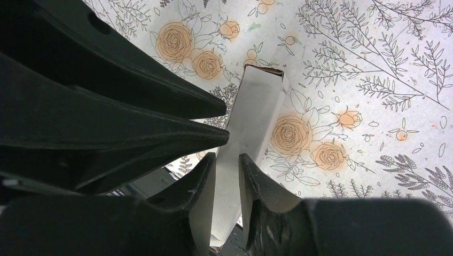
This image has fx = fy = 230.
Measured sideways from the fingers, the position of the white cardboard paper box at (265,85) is 2.3 centimeters to the right.
